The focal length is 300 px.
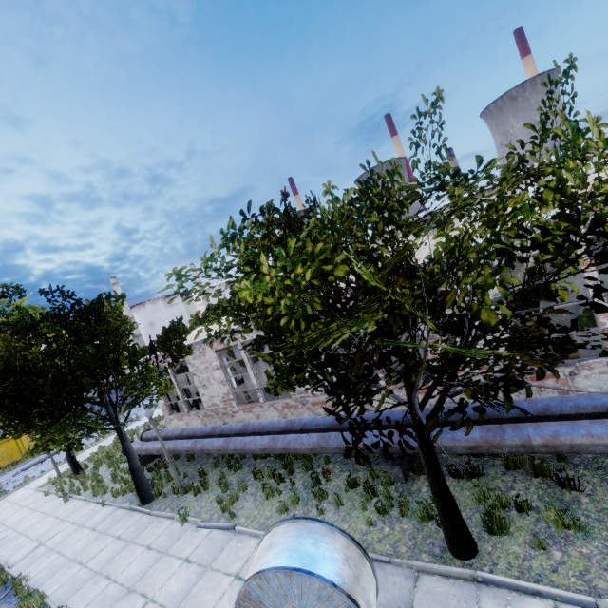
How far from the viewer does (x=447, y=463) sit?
26.0 feet

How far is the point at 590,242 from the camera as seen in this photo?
2.62 metres

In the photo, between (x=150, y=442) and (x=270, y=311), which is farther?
(x=150, y=442)

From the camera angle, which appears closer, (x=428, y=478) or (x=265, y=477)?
(x=428, y=478)

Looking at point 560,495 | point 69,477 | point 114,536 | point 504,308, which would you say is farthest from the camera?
point 69,477

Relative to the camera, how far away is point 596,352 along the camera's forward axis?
8.54 m

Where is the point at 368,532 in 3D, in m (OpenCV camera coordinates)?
(1.43, 5.10, 6.79)

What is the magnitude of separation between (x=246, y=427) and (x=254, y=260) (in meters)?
10.3

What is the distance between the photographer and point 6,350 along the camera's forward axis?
9.70 meters

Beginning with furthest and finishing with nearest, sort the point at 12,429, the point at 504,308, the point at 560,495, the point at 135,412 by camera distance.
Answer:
the point at 135,412
the point at 12,429
the point at 560,495
the point at 504,308

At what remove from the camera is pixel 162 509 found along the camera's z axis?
10883mm

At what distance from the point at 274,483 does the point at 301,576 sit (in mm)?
6273

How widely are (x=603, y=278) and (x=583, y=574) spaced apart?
17.7 m

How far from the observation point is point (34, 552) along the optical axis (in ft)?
37.1

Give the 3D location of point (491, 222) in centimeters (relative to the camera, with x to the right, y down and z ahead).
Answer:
(277, -120, 448)

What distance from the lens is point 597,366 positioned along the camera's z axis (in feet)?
26.0

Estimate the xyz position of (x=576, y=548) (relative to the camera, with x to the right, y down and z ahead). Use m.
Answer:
(4.48, 4.03, 5.00)

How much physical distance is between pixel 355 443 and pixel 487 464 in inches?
226

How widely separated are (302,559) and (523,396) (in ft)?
26.3

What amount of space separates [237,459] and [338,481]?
5.08 m

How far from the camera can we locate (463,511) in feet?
21.1

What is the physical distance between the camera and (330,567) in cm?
428
